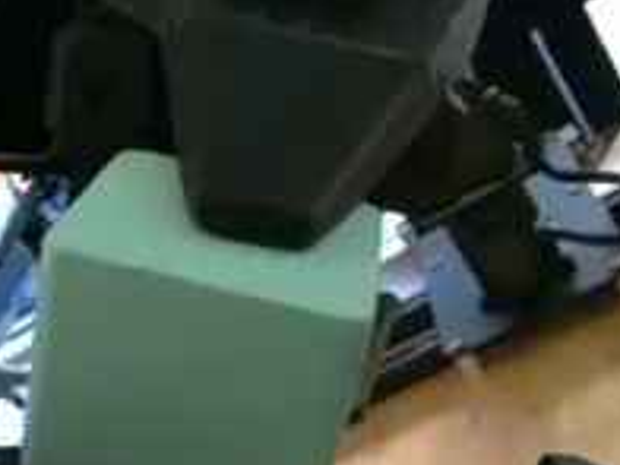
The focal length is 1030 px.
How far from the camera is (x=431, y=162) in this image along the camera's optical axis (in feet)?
1.955

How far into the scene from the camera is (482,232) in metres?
0.646

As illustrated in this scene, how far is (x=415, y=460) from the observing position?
0.624 meters

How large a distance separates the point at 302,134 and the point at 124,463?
0.133 ft

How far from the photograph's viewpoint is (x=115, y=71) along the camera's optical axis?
19.6 cm

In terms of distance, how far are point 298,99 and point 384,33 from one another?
0.028 meters

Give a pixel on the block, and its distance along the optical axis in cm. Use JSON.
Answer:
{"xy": [204, 374], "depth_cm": 9.3}

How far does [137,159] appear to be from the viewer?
4.46 inches

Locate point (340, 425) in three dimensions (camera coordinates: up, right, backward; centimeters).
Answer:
(-1.8, 0.2, -9.3)

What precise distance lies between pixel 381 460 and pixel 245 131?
55.4cm

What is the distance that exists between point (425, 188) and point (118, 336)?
1.705 ft

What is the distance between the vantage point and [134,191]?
0.346 feet

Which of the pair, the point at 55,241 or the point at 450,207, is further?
the point at 450,207

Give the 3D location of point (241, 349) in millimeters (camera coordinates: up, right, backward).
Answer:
(-11, -6, -92)

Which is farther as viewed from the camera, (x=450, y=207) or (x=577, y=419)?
(x=450, y=207)

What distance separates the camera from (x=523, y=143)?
61.9 centimetres

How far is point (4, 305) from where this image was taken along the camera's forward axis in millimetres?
3129

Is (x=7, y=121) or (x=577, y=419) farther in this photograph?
(x=577, y=419)
